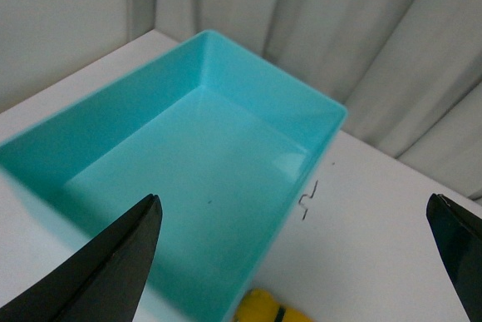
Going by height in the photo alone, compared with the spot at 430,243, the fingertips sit higher.
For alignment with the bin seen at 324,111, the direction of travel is right.
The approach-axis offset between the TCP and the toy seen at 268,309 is 11.9 centimeters.
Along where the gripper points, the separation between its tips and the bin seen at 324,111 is 33.2 centimeters.
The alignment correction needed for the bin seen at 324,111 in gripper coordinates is 8.1 centimeters right and 14.3 centimeters down.
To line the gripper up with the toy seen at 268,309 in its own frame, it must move 25.5 centimeters down.
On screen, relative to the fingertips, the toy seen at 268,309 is lower.
